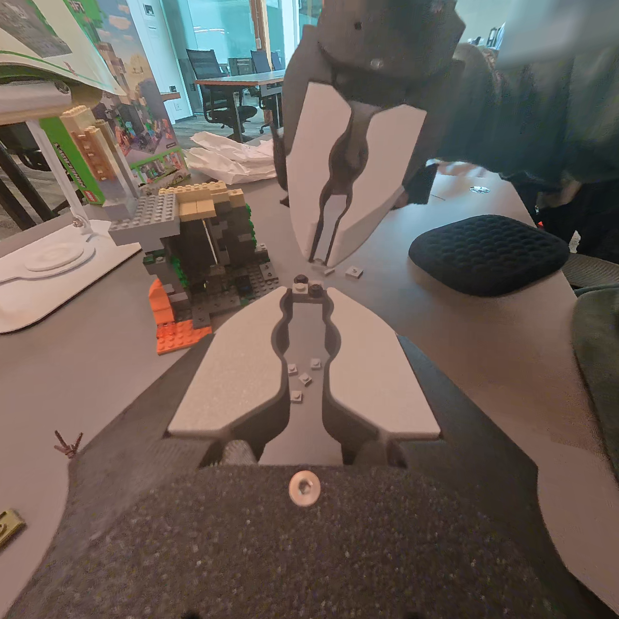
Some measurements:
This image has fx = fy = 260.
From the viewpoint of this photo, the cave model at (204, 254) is 30.4 cm away.
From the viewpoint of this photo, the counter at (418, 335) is 24.4 cm away.
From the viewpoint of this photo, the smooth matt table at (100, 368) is 22.4 cm away.
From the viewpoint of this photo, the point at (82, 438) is 18.2 cm away.
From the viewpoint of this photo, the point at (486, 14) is 400.3 cm away.
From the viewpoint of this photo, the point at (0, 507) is 15.4 cm away.
